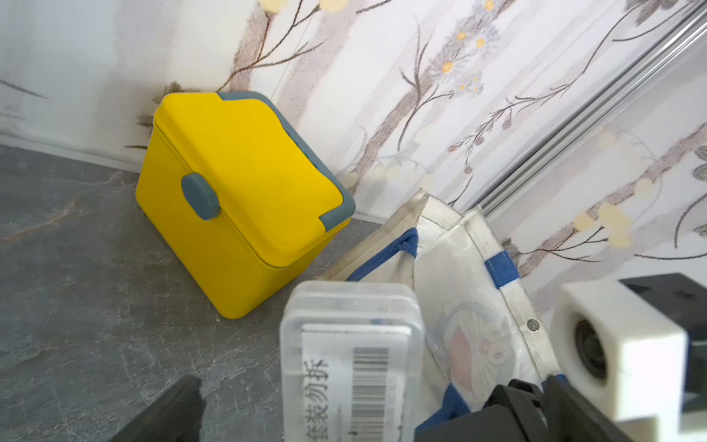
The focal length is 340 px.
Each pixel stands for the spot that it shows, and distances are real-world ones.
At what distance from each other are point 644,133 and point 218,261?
75.7 centimetres

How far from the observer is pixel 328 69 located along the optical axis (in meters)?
0.479

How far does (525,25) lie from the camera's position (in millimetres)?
504

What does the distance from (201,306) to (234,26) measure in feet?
1.031

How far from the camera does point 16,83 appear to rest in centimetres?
38.2

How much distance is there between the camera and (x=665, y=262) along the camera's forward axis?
0.561m

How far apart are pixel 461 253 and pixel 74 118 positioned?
51.0 cm

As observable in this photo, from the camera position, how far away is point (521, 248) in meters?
0.764

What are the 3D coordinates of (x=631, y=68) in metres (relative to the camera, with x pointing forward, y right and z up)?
(0.615, 0.548, 0.282)

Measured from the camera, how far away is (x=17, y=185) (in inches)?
14.49

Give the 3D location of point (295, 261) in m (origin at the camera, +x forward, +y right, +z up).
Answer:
(0.367, -0.061, -0.039)

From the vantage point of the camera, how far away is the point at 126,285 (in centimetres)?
37.5

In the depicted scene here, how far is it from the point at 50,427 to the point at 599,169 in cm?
86.3

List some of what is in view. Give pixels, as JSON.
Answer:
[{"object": "clear plastic compass set case", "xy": [352, 374]}]

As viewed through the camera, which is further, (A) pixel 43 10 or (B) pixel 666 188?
(B) pixel 666 188

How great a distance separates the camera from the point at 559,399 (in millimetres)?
83

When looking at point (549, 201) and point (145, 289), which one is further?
point (549, 201)

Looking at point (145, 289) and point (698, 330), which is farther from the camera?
point (145, 289)
